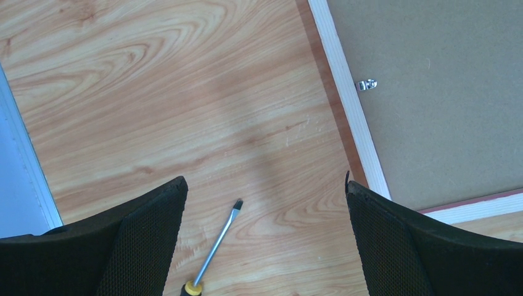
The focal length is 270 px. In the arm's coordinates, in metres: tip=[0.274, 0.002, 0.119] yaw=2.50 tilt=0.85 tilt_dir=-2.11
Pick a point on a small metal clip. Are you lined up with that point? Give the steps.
Small metal clip: at (367, 84)
Going straight down, the gripper lands at: (279, 166)
Gap right in the image ≈ 0.080 m
Gap up in the image ≈ 0.077 m
Image right, in the arm's axes = (cos(yaw), sin(yaw)) = (cos(2.50), sin(2.50)) = (-0.801, 0.598)
Image up, in the arm's axes = (-sin(yaw), cos(yaw)) = (-0.598, -0.801)
Move = gap right * image right + gap up * image up = 0.080 * (-0.801, 0.598) + 0.077 * (-0.598, -0.801) = (-0.110, -0.014) m
New position = tip + move = (0.274, 0.002) + (-0.110, -0.014) = (0.164, -0.012) m
Distance to move = sqrt((-0.110)^2 + (-0.014)^2) = 0.111 m
Lined up (within 0.02 m)? 0.111 >= 0.02, so no
